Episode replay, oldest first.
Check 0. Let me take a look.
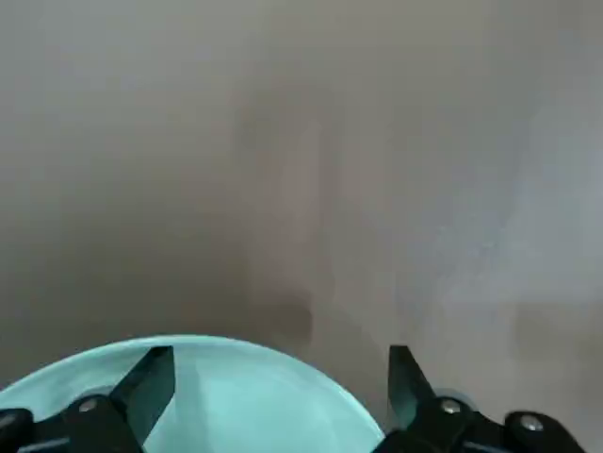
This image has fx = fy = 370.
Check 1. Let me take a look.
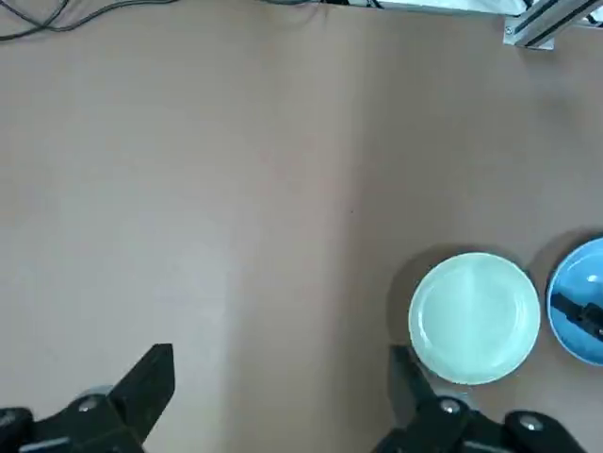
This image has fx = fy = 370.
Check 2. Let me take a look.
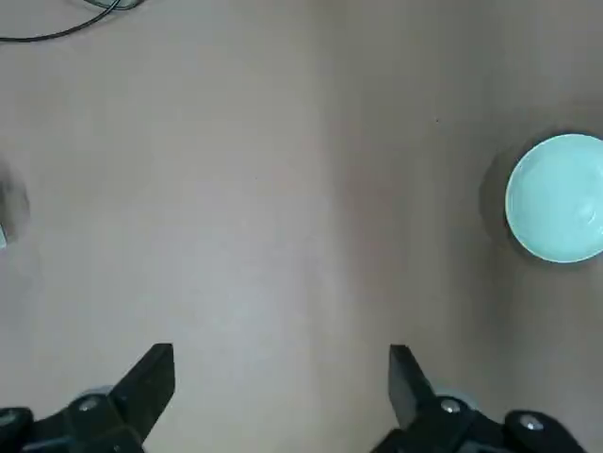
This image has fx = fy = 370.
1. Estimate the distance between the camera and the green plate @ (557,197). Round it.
Around 58 centimeters.
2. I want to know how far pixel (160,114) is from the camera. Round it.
Around 57 centimeters.
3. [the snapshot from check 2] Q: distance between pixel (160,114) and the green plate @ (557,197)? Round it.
Around 64 centimeters.
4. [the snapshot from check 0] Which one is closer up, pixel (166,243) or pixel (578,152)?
Pixel (166,243).
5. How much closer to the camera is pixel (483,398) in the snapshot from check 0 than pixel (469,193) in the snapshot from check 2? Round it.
39 centimeters.
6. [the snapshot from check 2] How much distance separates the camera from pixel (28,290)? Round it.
Around 60 centimeters.
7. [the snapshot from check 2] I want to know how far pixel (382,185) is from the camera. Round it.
Around 58 centimeters.
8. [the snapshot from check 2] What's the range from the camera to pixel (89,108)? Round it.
Around 57 centimeters.
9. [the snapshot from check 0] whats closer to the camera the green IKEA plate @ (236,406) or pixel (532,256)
The green IKEA plate @ (236,406).
